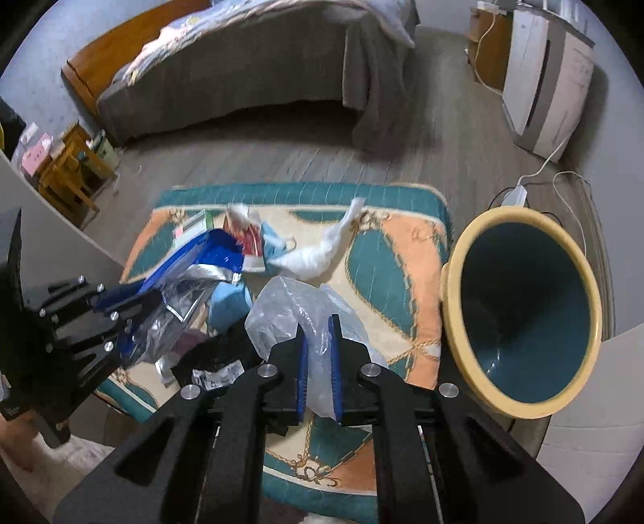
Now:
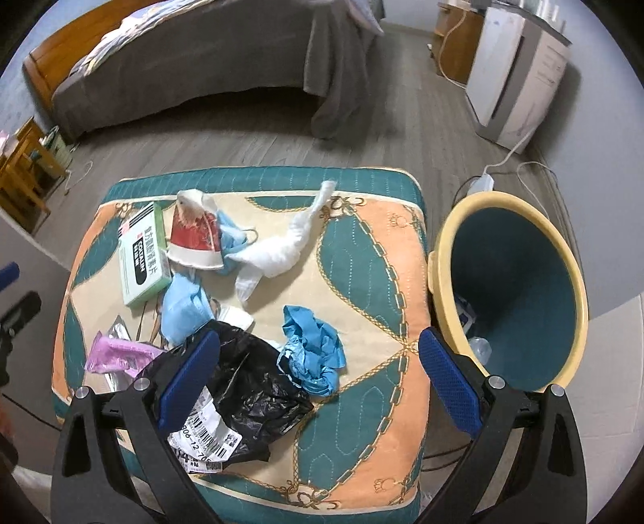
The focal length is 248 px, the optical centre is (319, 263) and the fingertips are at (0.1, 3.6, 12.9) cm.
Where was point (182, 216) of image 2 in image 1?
[231, 227]
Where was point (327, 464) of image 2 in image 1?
[335, 443]
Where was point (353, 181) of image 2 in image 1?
[381, 198]
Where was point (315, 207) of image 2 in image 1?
[345, 221]
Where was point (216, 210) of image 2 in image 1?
[260, 222]
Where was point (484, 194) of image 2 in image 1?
[504, 209]
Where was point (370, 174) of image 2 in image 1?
[397, 191]
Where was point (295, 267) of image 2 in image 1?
[325, 273]
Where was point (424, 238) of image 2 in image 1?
[442, 251]
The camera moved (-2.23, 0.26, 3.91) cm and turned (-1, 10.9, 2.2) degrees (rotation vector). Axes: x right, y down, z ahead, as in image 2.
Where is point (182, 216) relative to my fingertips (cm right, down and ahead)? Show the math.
Same point in image 1: (231, 227)
Lens distortion: too large to triangulate
Depth ≈ 23.4 cm
Right of the camera ≈ -14.6 cm
Down from the camera ≈ -5.1 cm
From the fingertips = (right, down, depth) - fingertips = (-14.6, -5.1, 23.4) - (0.1, 3.6, 12.9) = (-14.7, -8.7, 10.5) cm
Would the fingertips close on that exact spot? no
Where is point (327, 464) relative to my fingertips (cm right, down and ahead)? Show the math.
Same point in image 1: (335, 443)
Lens distortion: too large to triangulate
Depth ≈ 15.7 cm
Right of the camera ≈ 0.7 cm
Down from the camera ≈ 16.7 cm
From the fingertips = (right, down, depth) - fingertips = (0.7, 16.7, 15.7) - (0.1, 3.6, 12.9) = (0.6, 13.1, 2.8) cm
Would the fingertips close on that exact spot? no
